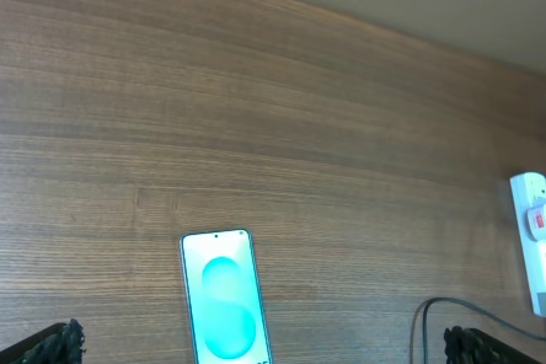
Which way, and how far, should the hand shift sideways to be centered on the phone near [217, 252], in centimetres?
left by 5.2 centimeters
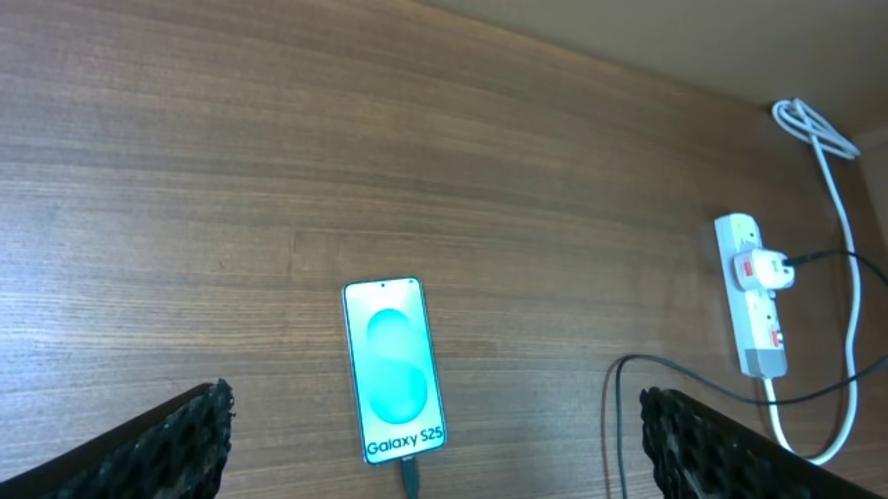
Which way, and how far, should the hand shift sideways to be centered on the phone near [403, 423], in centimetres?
left by 3.4 centimeters
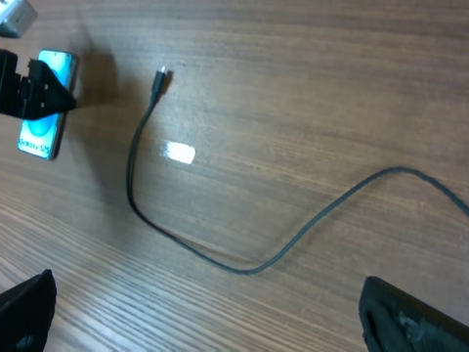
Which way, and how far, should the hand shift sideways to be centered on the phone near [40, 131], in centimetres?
left by 22.8 centimeters
